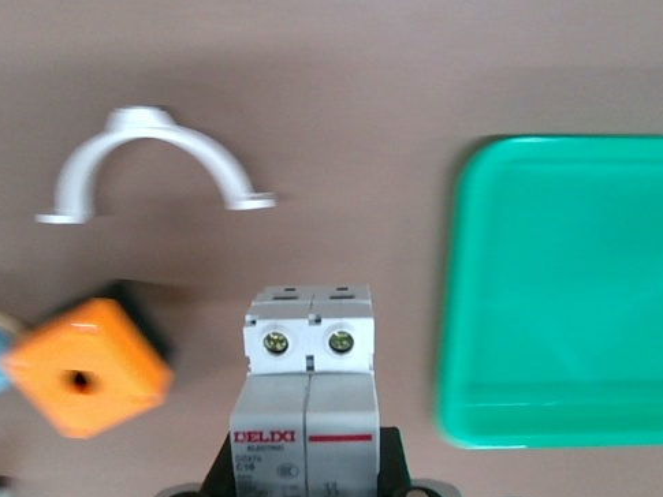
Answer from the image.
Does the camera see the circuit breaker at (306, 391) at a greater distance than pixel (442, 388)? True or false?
False.
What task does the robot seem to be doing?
Handling a circuit breaker
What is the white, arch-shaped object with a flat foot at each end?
It is a curved white plastic piece that looks like a bracket or clamp half.
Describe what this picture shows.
A view from above shows a white and grey Delixi circuit breaker at the gripper, with a green tray, a white arched piece and an orange and black block on a brownish-grey surface.
